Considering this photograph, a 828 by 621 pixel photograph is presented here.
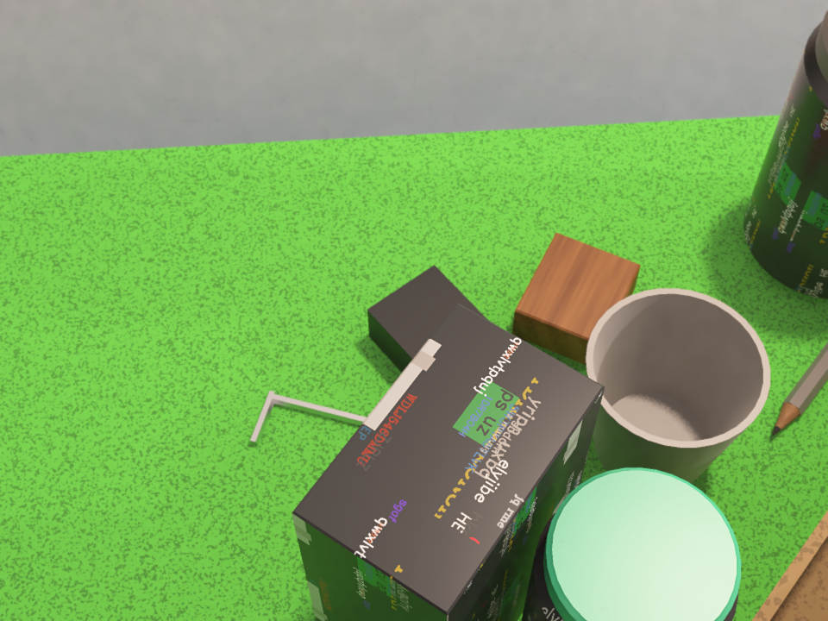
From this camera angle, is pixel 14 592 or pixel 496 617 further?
pixel 14 592

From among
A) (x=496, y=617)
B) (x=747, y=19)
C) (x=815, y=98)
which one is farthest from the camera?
(x=747, y=19)

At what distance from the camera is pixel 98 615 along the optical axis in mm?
569

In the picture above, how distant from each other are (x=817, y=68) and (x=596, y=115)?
53.5 centimetres

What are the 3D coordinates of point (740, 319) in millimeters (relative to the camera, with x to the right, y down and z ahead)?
(146, 4, 561)

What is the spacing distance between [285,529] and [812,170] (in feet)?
0.98

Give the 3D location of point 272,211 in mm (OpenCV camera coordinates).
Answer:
(-78, -54, 689)

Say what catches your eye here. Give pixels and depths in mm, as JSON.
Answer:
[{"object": "block", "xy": [572, 296], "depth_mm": 629}, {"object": "box", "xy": [448, 482], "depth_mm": 428}]

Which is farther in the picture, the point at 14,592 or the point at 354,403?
the point at 354,403

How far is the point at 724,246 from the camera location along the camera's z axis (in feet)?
2.21

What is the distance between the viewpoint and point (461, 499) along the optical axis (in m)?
0.42

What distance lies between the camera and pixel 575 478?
499 millimetres

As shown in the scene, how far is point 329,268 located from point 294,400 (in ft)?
0.27

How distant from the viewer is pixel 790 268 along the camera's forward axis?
2.105 ft

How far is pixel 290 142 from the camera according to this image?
71.5cm

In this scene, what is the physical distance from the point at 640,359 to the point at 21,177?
35.7 cm

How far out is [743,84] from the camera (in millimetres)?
1070

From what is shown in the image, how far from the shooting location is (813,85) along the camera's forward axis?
0.56m
